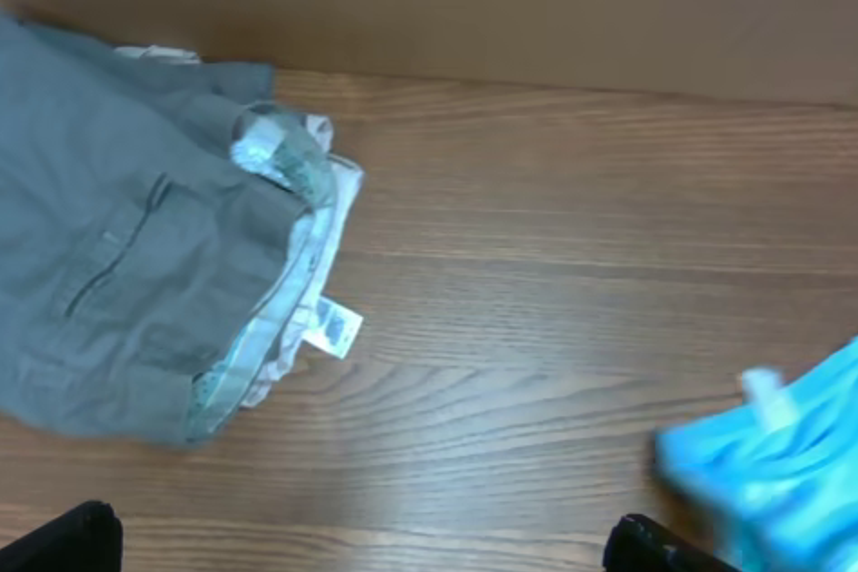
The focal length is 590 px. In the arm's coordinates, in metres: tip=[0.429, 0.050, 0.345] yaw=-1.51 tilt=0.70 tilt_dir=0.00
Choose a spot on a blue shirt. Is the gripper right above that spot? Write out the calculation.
Blue shirt: pixel (826, 451)
Going straight down, the gripper lands at: (339, 484)
Error right in the picture ~ 0.337 m
Error up in the picture ~ 0.025 m
Picture right, in the arm's axes = (cos(yaw), sin(yaw)) = (cos(-1.51), sin(-1.51)) = (0.061, -0.998)
Picture up, in the arm's axes = (-sin(yaw), cos(yaw)) = (0.998, 0.061)
Move = error right * picture right + error up * picture up = 0.337 * (0.061, -0.998) + 0.025 * (0.998, 0.061) = (0.046, -0.335) m
Goal = tip + move = (0.429, 0.050) + (0.046, -0.335) = (0.475, -0.285) m
Length of the move = sqrt(0.046**2 + (-0.335)**2) = 0.338 m
Lined up (within 0.02 m)? 0.338 >= 0.02, so no
